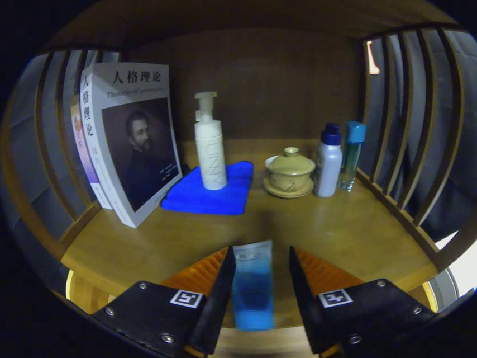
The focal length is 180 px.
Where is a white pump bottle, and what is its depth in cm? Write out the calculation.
Location: (210, 145)
Endpoints: (195, 142), (222, 139)
Apparent size = √((222 − 195)² + (142 − 139)²) = 27 px
Real size ≈ 4.2 cm
Distance = focal length × real size / apparent size = 180 × 4.2 / 27 = 28.0 cm
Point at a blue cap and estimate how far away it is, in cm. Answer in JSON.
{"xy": [331, 137], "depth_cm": 25.5}
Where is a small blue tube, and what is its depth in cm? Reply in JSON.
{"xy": [253, 288], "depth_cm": 14.7}
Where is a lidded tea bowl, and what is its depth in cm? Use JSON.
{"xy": [289, 173], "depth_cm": 26.7}
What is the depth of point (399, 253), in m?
0.162
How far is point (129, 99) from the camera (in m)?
0.180
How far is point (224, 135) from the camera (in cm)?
37.0
